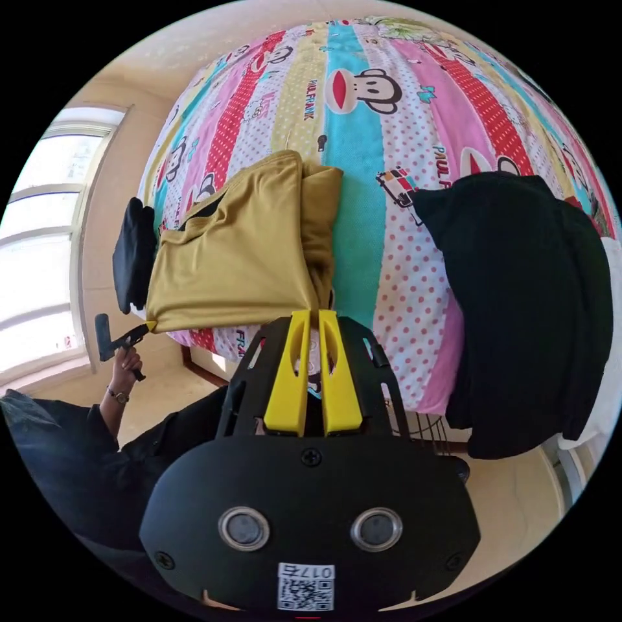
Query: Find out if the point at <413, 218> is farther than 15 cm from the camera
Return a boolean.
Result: true
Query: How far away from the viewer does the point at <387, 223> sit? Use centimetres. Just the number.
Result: 20
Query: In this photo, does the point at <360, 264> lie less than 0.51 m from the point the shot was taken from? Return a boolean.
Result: true
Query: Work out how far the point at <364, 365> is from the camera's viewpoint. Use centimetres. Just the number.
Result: 8
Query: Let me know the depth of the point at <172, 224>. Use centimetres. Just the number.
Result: 36
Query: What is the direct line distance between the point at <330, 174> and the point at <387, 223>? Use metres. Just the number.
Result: 0.10
